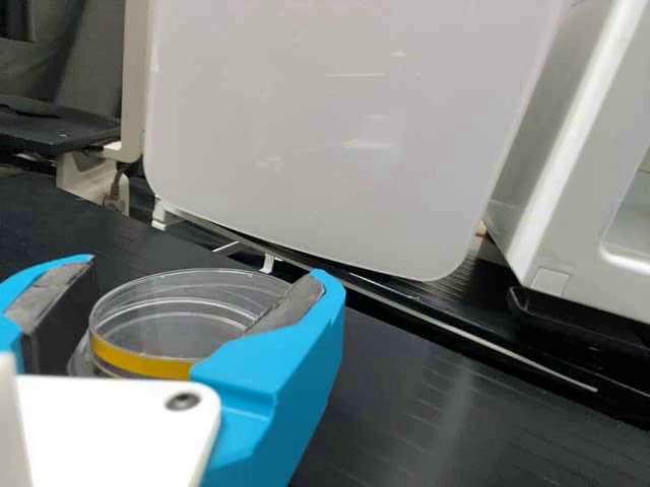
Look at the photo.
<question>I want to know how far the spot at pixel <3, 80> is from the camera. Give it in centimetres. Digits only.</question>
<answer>65.2</answer>
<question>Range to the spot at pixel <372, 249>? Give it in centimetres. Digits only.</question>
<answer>34.3</answer>
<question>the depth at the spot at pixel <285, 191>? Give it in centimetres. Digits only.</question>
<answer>34.5</answer>
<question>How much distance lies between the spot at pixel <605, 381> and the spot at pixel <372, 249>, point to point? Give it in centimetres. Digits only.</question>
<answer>17.3</answer>
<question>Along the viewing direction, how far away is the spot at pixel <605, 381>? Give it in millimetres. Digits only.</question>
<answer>290</answer>
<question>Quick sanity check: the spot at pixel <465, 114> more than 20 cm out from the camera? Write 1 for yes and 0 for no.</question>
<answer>1</answer>
